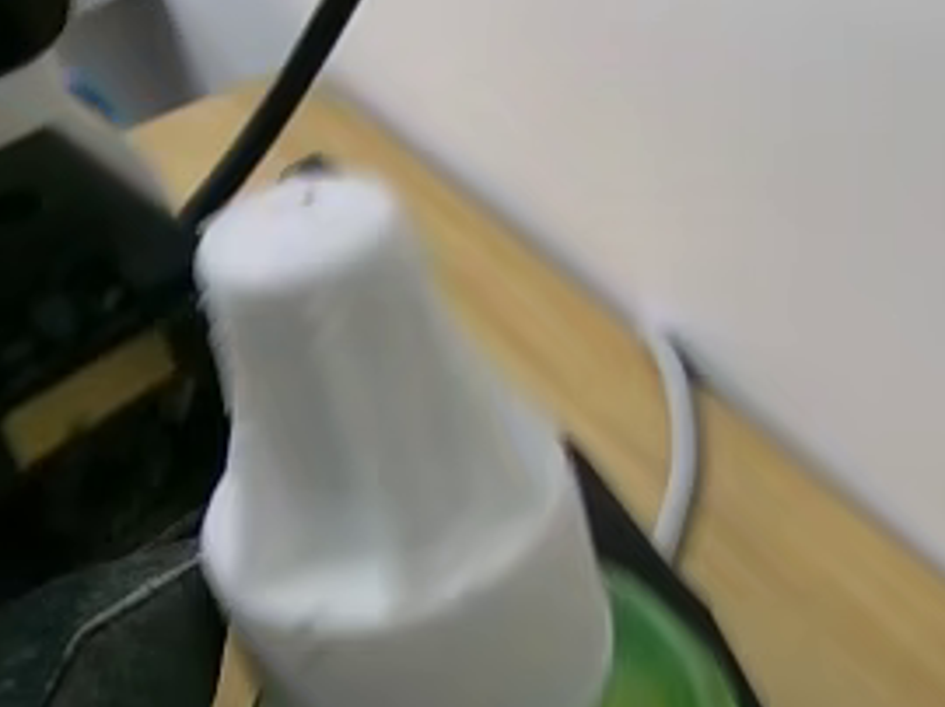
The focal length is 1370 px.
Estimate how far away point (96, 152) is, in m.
0.152
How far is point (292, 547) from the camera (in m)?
0.088
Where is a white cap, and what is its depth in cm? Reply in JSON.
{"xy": [404, 572], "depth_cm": 8.9}
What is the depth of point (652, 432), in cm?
42.8
